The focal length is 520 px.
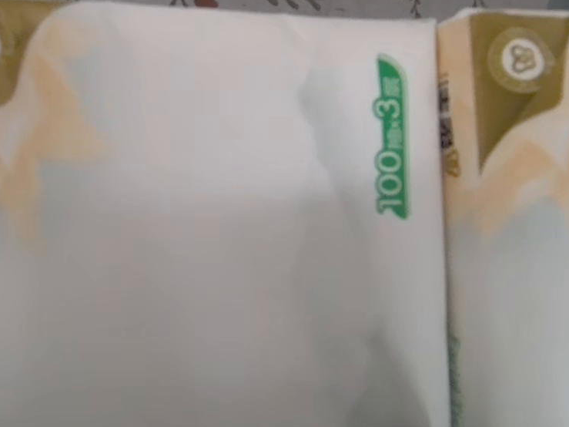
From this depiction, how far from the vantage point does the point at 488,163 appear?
98 millimetres

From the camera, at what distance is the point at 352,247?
0.094 m

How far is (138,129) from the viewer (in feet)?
0.272

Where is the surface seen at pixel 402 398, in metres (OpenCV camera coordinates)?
(0.019, 0.029, 0.095)

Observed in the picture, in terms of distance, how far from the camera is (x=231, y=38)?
3.53 inches

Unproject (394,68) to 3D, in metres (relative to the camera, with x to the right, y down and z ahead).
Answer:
(0.019, -0.026, 0.101)

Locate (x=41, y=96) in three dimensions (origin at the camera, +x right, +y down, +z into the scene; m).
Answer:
(-0.040, -0.018, 0.078)

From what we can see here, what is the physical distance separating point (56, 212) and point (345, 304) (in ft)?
0.165

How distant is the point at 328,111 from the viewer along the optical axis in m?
0.095

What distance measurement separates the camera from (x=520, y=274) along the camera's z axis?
97 mm

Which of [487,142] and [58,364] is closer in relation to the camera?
[58,364]

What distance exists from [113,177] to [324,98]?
40 millimetres

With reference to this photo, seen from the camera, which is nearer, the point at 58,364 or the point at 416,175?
the point at 58,364

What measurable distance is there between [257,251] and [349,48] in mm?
40

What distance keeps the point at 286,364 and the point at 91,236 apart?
1.49 inches

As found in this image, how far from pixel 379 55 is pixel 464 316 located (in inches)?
1.81

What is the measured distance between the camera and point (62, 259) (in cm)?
7.8

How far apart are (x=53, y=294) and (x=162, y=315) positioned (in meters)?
0.018

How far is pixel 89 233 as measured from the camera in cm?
8.0

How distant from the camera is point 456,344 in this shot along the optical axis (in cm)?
9.9
